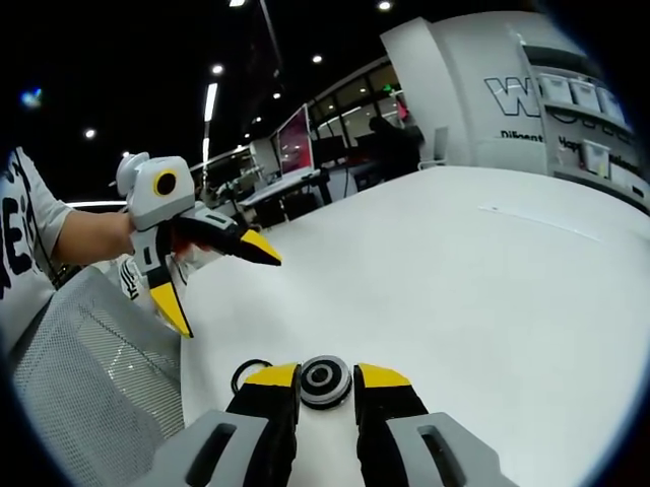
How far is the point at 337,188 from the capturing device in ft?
5.764

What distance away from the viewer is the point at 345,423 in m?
0.115

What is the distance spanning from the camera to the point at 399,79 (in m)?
1.601

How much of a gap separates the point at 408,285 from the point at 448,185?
0.502 meters

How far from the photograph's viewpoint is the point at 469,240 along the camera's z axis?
0.274 m

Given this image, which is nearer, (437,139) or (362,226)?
(362,226)

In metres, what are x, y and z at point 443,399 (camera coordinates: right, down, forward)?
(0.079, 0.098, 0.108)

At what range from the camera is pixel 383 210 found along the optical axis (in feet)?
1.617

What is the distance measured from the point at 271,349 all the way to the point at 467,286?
218 millimetres

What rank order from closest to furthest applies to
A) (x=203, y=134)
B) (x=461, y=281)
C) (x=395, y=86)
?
(x=461, y=281) → (x=395, y=86) → (x=203, y=134)

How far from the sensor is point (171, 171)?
0.158m

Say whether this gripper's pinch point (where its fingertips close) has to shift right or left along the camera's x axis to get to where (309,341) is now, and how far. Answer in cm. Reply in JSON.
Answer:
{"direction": "left", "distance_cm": 2.2}

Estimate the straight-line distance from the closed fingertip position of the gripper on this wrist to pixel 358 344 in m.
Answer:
0.062

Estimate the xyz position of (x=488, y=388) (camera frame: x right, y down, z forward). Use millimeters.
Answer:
(113, 93, 99)

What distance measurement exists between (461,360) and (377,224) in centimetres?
32.9

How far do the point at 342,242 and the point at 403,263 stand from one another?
13.9 cm

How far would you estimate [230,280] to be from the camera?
38.0 cm

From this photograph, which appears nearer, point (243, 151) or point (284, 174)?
point (284, 174)

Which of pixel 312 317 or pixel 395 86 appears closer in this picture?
pixel 312 317

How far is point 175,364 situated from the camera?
20.7 cm

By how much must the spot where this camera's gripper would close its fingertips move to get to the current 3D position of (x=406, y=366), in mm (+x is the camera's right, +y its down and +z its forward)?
(57, 24, 19)

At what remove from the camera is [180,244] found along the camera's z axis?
21.5 centimetres

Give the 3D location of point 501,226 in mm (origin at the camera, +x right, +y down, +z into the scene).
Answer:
(298, -53, 279)

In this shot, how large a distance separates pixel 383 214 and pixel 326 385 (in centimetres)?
40.6

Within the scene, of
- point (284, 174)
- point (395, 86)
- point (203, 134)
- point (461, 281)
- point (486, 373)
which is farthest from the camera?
point (203, 134)

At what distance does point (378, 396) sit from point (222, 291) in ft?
1.134

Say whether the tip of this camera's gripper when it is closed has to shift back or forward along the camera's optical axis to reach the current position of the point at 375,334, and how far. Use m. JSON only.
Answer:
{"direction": "forward", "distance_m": 0.060}
